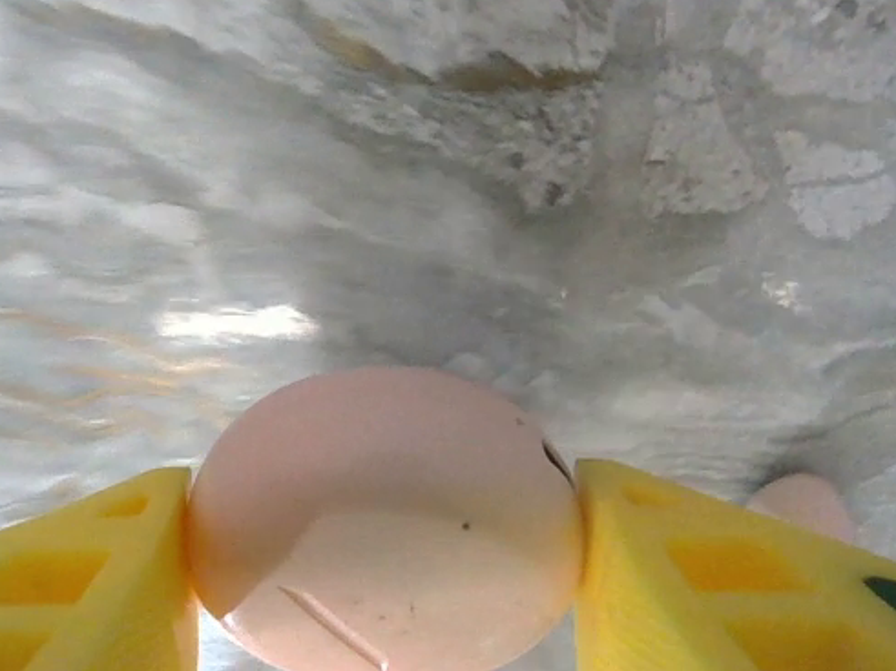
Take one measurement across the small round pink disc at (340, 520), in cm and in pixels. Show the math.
Real size: about 4.5 cm
Edges: (187, 520), (579, 520)
Apparent size = 579 - 187 = 392 px
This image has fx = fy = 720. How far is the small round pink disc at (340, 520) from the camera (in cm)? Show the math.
Depth = focal length * real size / apparent size = 720 * 4.5 / 392 = 8.3 cm
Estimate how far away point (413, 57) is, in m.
0.091
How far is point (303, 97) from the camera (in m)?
0.096
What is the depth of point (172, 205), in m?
0.108
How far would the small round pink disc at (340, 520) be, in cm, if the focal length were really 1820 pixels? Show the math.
Depth = focal length * real size / apparent size = 1820 * 4.5 / 392 = 20.9 cm
